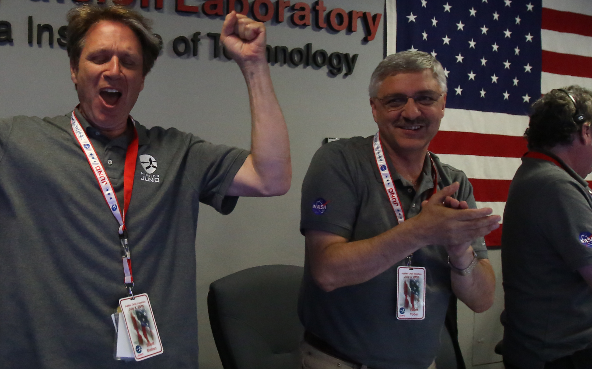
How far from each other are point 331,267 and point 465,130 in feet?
7.06

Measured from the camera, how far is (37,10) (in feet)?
7.54

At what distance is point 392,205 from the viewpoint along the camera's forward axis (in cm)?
159

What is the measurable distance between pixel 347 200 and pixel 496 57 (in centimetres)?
232

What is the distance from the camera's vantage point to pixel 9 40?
2238 millimetres

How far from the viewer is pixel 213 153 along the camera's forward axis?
1441 mm

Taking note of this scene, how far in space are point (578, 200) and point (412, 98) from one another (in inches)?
22.1

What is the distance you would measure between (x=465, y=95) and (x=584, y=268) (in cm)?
183

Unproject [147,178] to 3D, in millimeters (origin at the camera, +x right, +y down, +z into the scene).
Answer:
(-345, -14, 1335)

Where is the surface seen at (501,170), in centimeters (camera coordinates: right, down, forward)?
(113, -7, 350)

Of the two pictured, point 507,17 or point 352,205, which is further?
point 507,17

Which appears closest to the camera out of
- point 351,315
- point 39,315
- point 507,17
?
point 39,315

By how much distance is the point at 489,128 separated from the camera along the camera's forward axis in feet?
11.4

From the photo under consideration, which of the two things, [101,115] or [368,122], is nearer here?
[101,115]

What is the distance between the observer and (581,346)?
176 cm

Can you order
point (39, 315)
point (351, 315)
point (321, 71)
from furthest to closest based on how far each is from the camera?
1. point (321, 71)
2. point (351, 315)
3. point (39, 315)

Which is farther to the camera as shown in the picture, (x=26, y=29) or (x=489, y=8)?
(x=489, y=8)

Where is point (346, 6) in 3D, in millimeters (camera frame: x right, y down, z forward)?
(233, -878, 3051)

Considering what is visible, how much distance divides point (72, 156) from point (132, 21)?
359 millimetres

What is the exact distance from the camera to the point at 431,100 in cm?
164

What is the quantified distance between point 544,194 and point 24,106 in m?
1.88

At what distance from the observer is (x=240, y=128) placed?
8.90 feet

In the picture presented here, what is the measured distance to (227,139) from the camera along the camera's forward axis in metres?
2.69
